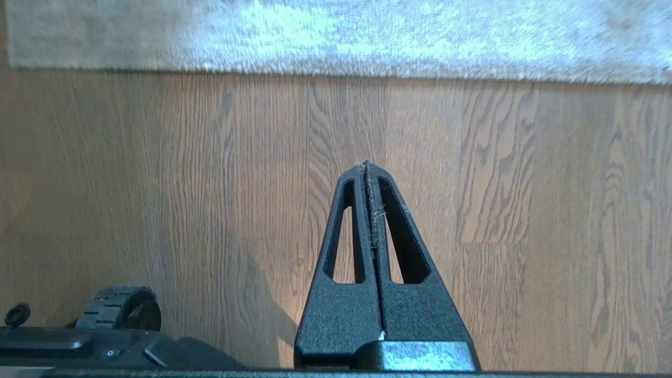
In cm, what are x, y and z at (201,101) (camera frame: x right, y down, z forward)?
(-21.9, -14.7, 54.7)

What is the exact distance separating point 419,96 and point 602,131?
0.309m

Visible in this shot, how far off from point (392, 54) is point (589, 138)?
0.352 meters

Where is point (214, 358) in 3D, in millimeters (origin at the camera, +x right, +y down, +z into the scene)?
(-185, 252, 510)

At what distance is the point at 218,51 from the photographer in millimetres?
529

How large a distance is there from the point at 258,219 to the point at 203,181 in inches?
4.32

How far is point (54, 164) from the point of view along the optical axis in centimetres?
55.9

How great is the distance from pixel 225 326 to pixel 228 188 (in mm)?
238

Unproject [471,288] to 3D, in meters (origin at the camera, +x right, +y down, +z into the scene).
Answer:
(0.227, 0.162, 0.570)

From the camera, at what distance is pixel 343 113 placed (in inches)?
21.56

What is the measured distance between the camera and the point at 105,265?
575 mm

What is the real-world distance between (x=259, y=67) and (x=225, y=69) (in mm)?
54

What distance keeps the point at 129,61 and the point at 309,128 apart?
0.990ft

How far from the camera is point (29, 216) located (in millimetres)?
567

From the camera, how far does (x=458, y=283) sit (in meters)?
0.569

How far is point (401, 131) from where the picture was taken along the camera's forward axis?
549 mm

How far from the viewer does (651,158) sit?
1.839ft

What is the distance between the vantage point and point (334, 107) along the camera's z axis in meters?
0.547
